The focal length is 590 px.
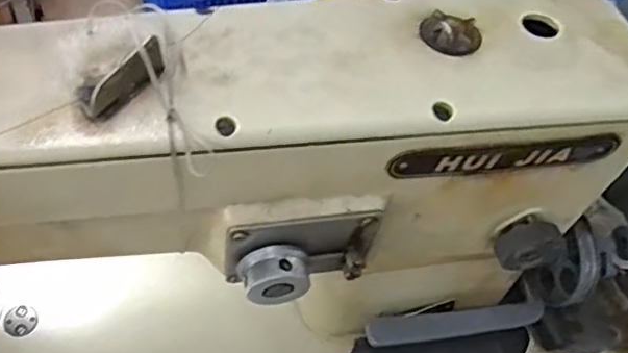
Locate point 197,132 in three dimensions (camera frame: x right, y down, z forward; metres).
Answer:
(-0.050, -0.019, 0.248)

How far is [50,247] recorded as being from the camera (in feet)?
0.98

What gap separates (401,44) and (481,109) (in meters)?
0.05

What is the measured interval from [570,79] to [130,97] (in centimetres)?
20.0

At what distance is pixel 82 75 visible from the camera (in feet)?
0.83

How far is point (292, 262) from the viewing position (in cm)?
30.2

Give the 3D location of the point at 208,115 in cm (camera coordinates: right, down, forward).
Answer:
(-4.6, -2.7, 25.2)

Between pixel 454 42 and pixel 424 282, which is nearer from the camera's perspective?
pixel 454 42

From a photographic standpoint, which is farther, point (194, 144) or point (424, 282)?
point (424, 282)

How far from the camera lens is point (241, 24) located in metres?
0.28

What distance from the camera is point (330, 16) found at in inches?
11.57

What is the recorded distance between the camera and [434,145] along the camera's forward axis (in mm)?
281

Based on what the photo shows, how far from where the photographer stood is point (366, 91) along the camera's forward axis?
272 mm

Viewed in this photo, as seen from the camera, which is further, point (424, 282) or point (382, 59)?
point (424, 282)

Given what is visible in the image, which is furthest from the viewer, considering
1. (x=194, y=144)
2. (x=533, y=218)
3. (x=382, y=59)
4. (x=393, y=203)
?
(x=533, y=218)

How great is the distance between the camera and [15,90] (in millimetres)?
242

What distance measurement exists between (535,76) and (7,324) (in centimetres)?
37.7

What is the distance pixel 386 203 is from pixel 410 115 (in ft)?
0.19

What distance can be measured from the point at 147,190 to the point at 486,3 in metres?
0.19

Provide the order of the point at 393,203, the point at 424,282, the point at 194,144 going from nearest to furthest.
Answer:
1. the point at 194,144
2. the point at 393,203
3. the point at 424,282

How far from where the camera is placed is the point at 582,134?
297 millimetres

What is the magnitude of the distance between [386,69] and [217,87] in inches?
3.07

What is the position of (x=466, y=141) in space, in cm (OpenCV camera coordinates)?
(6.7, -1.5, 28.2)
